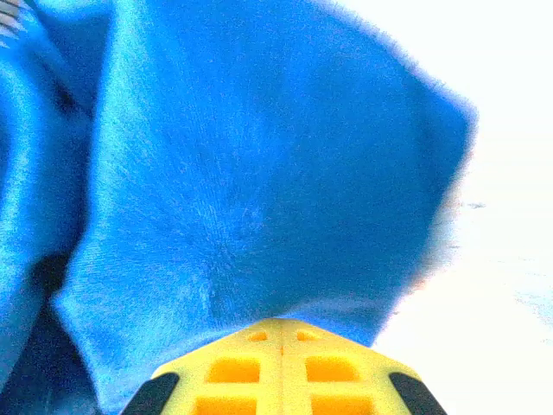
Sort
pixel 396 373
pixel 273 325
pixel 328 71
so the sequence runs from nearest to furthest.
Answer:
pixel 396 373 → pixel 273 325 → pixel 328 71

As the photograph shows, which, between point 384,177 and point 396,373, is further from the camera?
point 384,177

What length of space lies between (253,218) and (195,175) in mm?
24

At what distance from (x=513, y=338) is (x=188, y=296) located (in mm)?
100

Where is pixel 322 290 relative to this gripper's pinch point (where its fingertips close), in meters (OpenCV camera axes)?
(0.013, -0.009, 0.017)

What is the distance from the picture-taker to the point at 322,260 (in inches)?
4.31

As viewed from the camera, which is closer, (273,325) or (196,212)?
(273,325)

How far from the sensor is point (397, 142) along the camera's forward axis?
4.21 inches

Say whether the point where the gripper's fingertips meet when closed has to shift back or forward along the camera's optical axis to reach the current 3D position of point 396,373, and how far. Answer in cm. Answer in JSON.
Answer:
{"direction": "back", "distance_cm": 3.0}

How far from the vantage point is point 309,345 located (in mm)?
74

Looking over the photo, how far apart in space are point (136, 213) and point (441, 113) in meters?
0.106

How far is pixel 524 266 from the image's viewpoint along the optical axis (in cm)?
9.6

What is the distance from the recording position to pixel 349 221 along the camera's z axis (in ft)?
0.358

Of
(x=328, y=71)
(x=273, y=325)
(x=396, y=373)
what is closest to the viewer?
(x=396, y=373)

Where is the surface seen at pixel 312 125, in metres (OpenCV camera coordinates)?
(0.011, -0.027, 0.107)

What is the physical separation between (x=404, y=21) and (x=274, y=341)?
120 millimetres

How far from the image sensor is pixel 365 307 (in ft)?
0.376

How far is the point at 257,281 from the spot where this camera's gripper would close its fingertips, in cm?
2.1

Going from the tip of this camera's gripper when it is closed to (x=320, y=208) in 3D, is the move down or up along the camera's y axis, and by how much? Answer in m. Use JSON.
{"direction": "up", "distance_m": 0.035}

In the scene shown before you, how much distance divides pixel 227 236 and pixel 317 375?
0.176 feet

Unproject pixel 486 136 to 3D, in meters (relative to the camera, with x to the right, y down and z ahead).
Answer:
(0.065, -0.023, 0.105)

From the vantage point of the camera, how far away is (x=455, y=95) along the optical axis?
111 millimetres

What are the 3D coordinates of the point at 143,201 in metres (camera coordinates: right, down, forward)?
(-0.046, -0.003, 0.115)

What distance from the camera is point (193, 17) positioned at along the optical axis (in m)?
0.106

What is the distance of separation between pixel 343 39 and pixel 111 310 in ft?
0.398

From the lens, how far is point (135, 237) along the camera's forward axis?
0.383ft
